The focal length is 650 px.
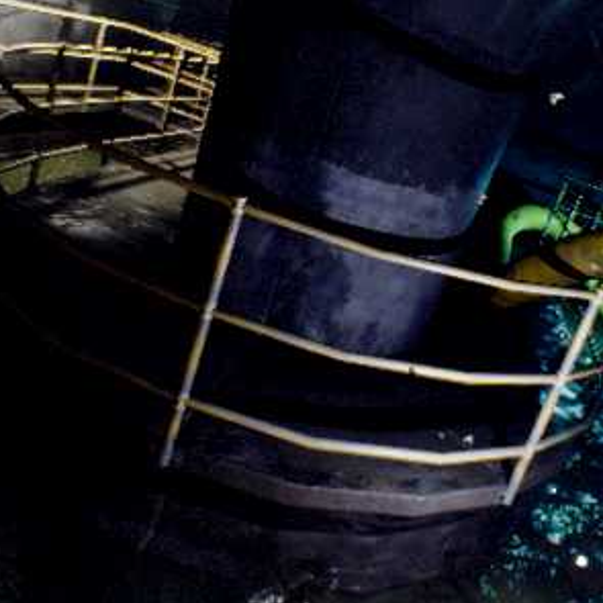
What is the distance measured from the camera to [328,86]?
386cm

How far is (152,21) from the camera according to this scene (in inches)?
514

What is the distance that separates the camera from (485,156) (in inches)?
174

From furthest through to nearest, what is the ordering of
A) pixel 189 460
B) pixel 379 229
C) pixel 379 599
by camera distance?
pixel 379 229 → pixel 379 599 → pixel 189 460

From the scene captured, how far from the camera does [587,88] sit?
10670 millimetres

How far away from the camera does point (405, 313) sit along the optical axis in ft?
15.6

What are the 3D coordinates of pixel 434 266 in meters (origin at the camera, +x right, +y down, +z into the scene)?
(0.59, -0.16, 2.82)

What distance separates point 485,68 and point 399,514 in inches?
104

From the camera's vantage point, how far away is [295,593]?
357 cm

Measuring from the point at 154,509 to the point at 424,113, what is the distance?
271 centimetres

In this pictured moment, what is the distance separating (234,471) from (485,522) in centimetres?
204

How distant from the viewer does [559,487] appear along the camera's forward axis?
5.50m

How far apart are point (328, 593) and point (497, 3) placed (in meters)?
3.42

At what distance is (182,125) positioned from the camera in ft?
34.8

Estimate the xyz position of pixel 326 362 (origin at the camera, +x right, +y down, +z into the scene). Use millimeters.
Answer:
(191, 385, 4468)

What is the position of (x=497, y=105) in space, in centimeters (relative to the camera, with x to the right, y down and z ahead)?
(132, -132, 412)

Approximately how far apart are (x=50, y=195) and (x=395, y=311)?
320cm

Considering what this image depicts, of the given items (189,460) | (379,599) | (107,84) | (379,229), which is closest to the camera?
(189,460)

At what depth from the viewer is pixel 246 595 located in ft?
11.7

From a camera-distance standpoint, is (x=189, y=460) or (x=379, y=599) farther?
(x=379, y=599)

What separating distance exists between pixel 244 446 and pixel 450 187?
2181 mm

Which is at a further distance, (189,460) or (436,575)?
(436,575)

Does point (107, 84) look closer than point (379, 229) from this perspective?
No
